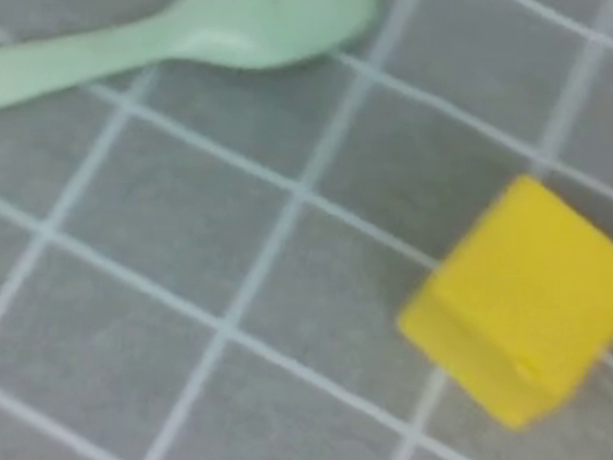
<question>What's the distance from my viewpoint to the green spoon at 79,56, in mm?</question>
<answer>291 millimetres</answer>
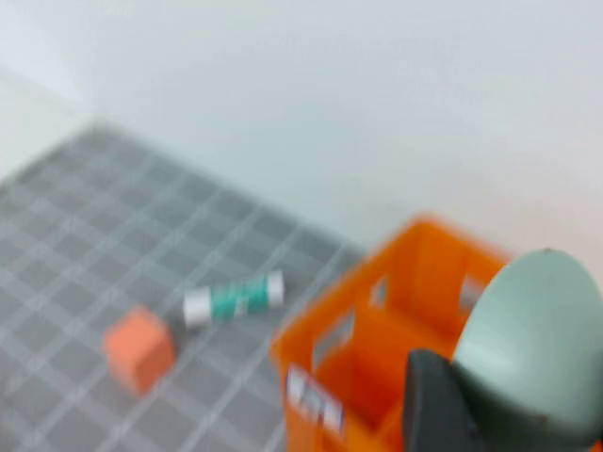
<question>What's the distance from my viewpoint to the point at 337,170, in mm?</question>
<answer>506 millimetres</answer>
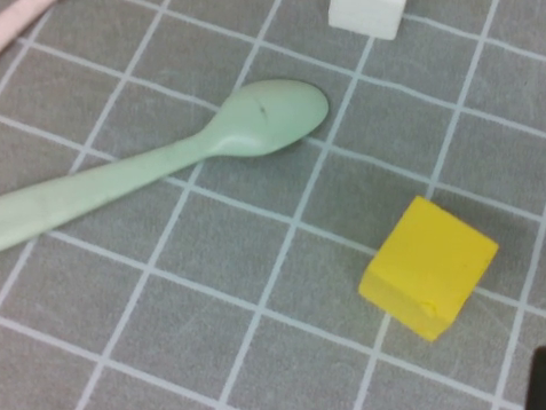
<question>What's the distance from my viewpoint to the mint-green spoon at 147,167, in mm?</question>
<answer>295 millimetres</answer>
